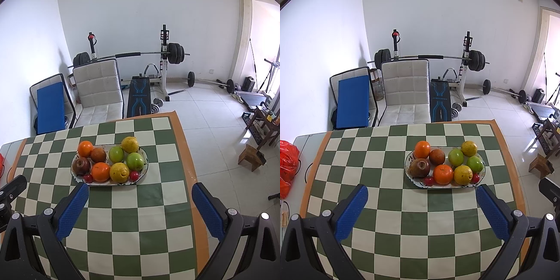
Next: the spot at column 198, row 160 or the plate at column 145, row 169, which is closer to the camera?
A: the plate at column 145, row 169
B: the spot at column 198, row 160
A
The spot at column 121, row 208 vs the spot at column 38, row 98: is the first one nearer the camera?
A: No
B: Yes
B
How far into the scene is the spot at column 175, row 243, counting from the camera?
A: 86 cm
B: 40 cm
C: 28 cm
D: 59 cm
C
Find the depth of the spot at column 129, row 194.
A: 18 cm
B: 179 cm
C: 83 cm
D: 38 cm
D
distance camera the spot at column 35, row 202
A: 77 cm
B: 35 cm
B
So how far away from us is the spot at column 111, row 214 in this picture?
A: 34 cm
B: 73 cm
A
